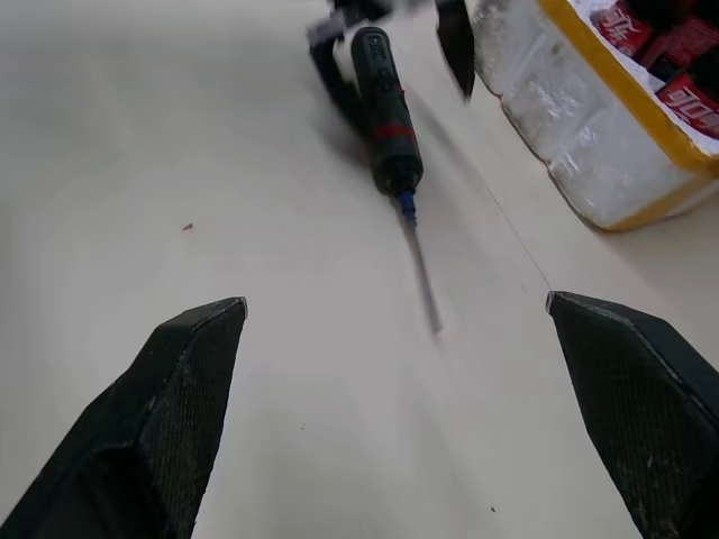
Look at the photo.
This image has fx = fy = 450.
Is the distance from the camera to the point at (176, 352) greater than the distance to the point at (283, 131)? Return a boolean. False
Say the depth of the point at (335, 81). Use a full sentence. The estimated depth of the point at (335, 81) from the camera is 332 millimetres.
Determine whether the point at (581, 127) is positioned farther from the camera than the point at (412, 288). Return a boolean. True
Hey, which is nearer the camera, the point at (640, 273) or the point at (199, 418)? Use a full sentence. The nearer to the camera, of the point at (640, 273) and the point at (199, 418), is the point at (199, 418).
